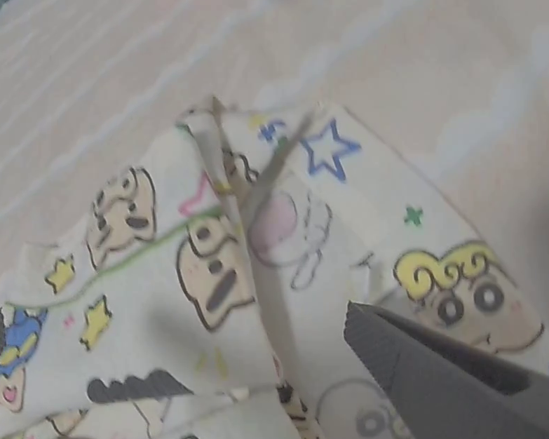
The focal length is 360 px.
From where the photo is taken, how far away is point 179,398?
14.2cm

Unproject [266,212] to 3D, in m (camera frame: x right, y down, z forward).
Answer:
(-0.003, -0.003, 0.155)

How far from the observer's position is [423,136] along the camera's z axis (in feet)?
0.472

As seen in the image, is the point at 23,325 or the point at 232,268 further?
the point at 23,325

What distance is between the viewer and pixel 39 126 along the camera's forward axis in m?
0.295

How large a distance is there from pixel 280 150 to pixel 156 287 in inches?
2.99

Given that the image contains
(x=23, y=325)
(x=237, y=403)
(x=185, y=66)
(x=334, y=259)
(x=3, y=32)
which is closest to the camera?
(x=237, y=403)

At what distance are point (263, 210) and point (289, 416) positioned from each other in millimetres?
79

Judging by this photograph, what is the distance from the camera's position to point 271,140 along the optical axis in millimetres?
153

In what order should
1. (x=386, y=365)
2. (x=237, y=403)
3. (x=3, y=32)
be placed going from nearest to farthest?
1. (x=386, y=365)
2. (x=237, y=403)
3. (x=3, y=32)

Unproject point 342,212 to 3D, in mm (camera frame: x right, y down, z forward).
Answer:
(26, -2, 143)

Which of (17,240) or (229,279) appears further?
(17,240)

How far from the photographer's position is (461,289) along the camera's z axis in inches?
4.56

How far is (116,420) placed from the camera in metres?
0.154

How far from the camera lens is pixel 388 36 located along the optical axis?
165 mm

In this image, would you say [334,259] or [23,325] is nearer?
[334,259]

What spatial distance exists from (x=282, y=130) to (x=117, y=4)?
311 millimetres

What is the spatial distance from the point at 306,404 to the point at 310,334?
0.96 inches

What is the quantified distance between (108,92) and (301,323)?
0.231 meters

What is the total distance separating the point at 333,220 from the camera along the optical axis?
14.5 cm

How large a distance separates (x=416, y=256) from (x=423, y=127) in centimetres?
5.3

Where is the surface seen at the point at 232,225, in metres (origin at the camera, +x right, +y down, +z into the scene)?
(-0.015, 0.002, 0.135)

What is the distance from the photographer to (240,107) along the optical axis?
0.189m
